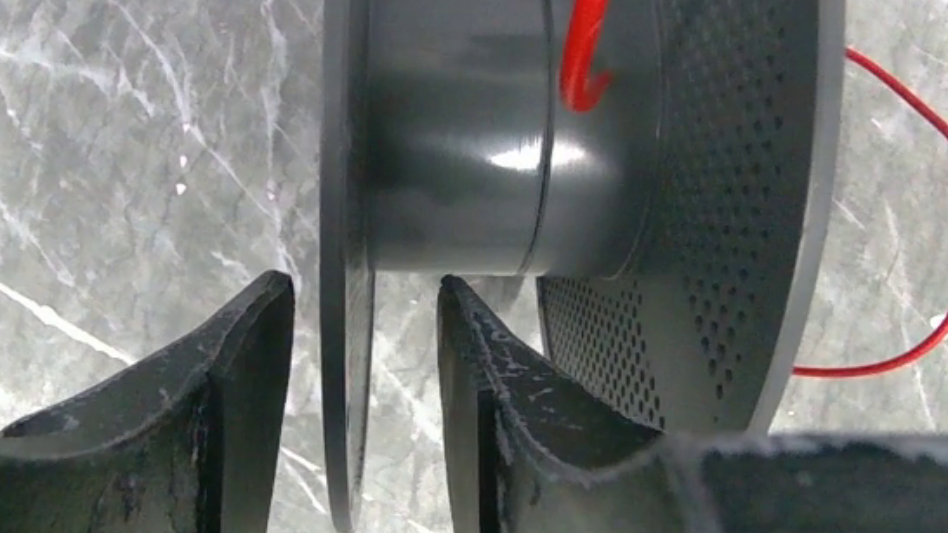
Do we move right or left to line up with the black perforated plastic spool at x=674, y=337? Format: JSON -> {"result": "right"}
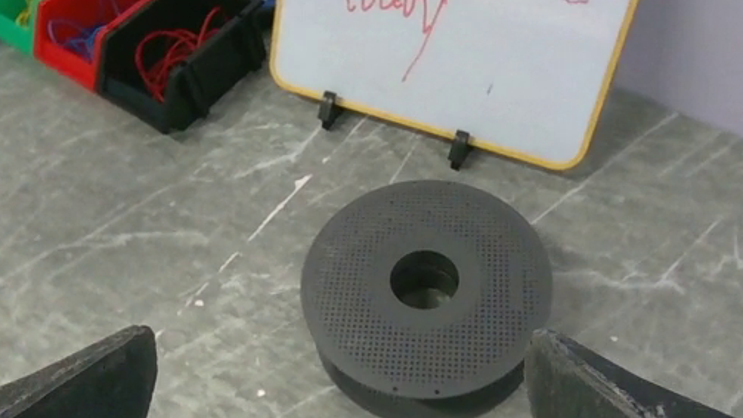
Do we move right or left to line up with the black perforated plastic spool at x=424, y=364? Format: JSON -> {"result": "right"}
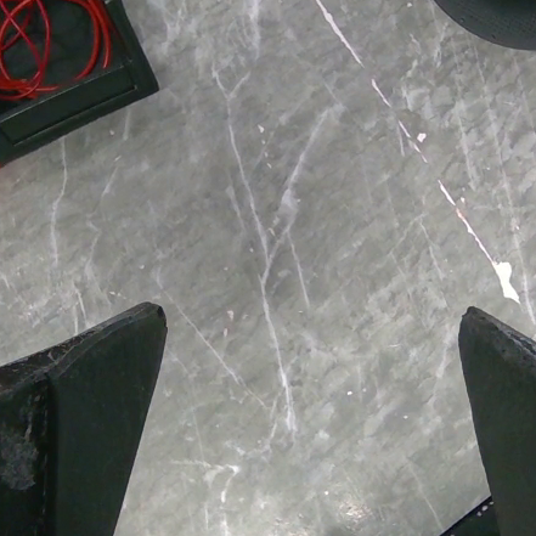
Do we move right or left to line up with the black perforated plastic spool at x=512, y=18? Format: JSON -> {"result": "right"}
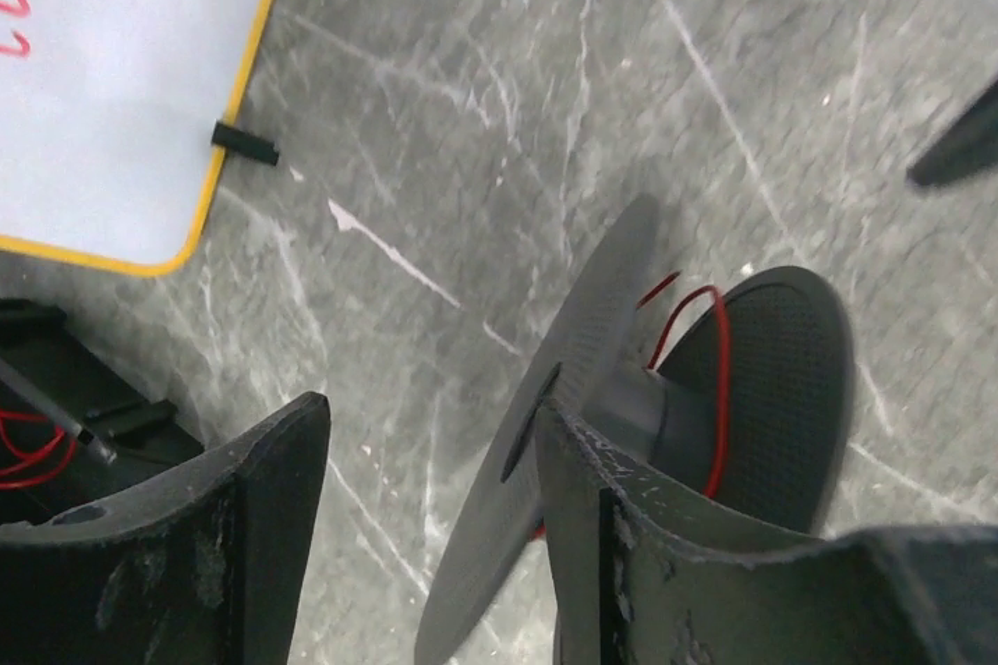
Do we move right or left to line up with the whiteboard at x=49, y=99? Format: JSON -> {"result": "left"}
